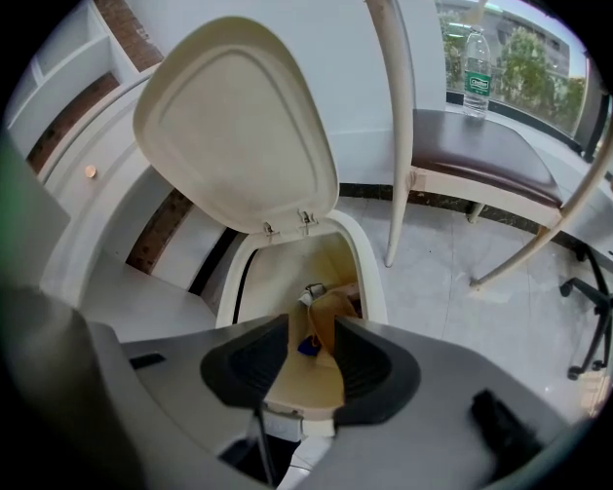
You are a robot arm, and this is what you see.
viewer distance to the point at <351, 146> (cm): 52.1
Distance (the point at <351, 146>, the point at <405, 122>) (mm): 464
